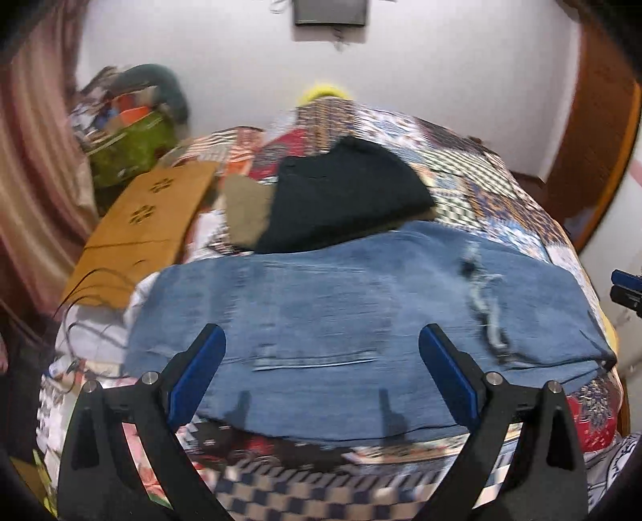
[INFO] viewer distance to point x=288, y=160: 0.423 m.
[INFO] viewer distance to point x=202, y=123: 1.300 m.
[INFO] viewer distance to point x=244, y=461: 0.141 m.
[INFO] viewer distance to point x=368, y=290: 0.234 m.
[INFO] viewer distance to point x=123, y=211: 0.512 m.
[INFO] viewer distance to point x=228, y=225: 0.343 m.
